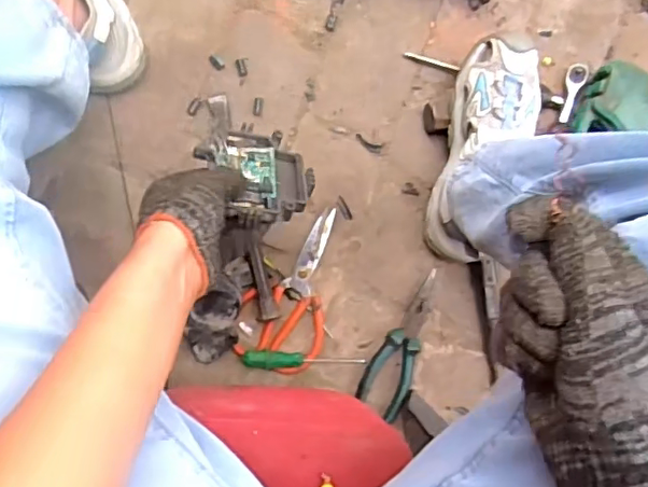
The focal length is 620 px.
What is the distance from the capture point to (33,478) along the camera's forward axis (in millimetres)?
294

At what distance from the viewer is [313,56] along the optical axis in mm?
759

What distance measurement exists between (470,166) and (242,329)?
1.083 feet

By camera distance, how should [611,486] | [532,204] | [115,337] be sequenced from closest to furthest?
1. [611,486]
2. [532,204]
3. [115,337]

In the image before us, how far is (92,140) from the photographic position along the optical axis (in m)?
0.729

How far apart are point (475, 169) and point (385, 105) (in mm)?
214

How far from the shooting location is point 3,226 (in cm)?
38.2

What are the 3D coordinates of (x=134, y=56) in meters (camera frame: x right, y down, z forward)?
(-0.215, -0.212, 0.698)

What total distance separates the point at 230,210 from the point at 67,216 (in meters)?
0.326

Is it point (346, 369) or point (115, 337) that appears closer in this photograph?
point (115, 337)

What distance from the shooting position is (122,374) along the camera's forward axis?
1.106 feet

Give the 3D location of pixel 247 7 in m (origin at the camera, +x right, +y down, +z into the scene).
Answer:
(-0.094, -0.287, 0.748)

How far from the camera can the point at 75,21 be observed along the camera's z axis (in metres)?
0.648

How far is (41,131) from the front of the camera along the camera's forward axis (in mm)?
611

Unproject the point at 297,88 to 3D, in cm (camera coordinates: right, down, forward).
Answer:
(-3.2, -18.9, 75.2)

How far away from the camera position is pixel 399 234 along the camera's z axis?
0.765m

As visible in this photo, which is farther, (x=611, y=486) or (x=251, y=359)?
(x=251, y=359)

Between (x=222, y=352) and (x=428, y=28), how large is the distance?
1.603 ft

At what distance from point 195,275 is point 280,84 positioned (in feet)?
1.320

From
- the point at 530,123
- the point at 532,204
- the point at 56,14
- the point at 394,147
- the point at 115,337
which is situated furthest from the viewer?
the point at 394,147

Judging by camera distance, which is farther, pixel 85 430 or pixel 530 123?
pixel 530 123

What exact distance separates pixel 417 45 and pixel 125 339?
1.936 feet

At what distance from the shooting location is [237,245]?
500 mm
